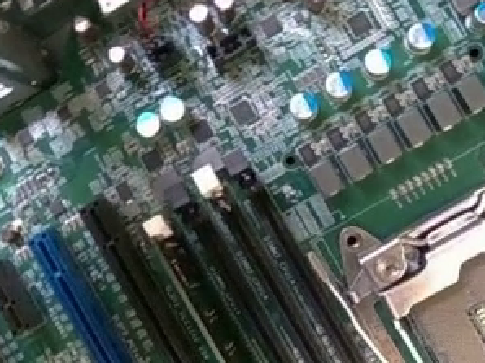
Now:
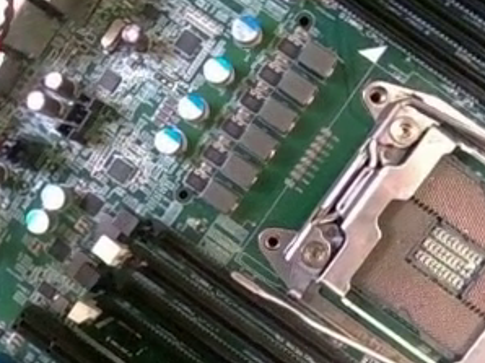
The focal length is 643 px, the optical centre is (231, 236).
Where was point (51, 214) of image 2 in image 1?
[163, 123]
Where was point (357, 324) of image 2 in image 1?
[395, 349]
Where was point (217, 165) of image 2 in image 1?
[334, 148]
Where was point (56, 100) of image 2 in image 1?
[213, 21]
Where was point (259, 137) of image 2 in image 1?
[387, 140]
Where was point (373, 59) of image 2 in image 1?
out of view
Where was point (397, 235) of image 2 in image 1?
[470, 285]
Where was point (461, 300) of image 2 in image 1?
out of view
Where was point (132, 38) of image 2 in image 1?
out of view
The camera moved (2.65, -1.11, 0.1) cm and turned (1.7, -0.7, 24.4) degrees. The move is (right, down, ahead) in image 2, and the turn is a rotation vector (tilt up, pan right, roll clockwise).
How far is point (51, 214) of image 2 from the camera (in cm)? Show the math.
Same point in image 1: (163, 123)
Lens distortion: small
Without the rotation = (163, 123) rotated by (-1.7, 0.7, -24.4) degrees = (135, 178)
Parallax in x = 135 - 51 = 84 px
Pixels from centre = 135 - 231 = -96 px
Depth = (focal length * move right - pixels from centre * move ahead) / parallax = (643 * 2.65 - (-96) * 0.1) / 84 = (1703.95 - (-9.6)) / 84 = 1713.55 / 84 = 20.4 cm
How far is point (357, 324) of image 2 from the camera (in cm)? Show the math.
Same point in image 1: (395, 349)
Lens distortion: small
Without the rotation = (395, 349) rotated by (-1.7, 0.7, -24.4) degrees = (440, 288)
Parallax in x = 440 - 357 = 83 px
Pixels from centre = 440 - 231 = 209 px
Depth = (focal length * move right - pixels from centre * move ahead) / parallax = (643 * 2.65 - 209 * 0.1) / 83 = (1703.95 - 20.9) / 83 = 1683.05 / 83 = 20.3 cm
